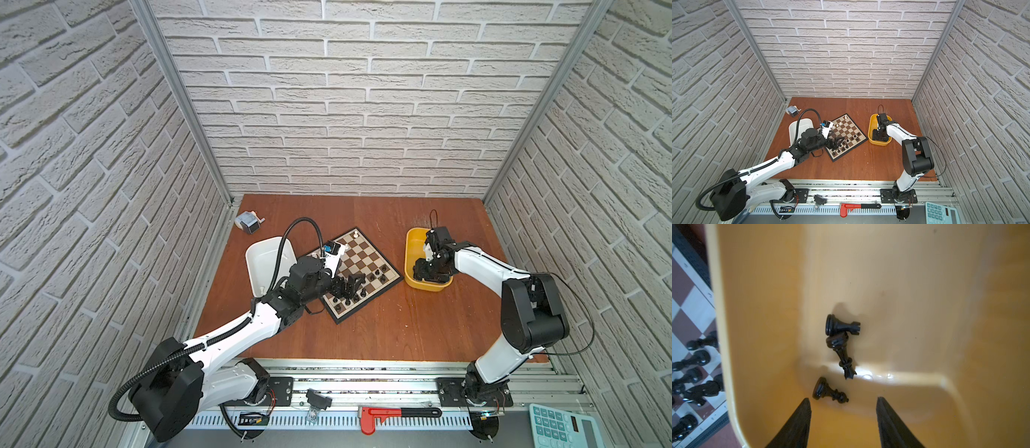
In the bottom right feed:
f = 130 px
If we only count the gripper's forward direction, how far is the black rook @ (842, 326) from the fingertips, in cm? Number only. 3.7
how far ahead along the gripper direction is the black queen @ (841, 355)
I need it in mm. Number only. 29
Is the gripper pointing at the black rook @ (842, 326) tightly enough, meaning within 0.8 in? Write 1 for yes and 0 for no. 0
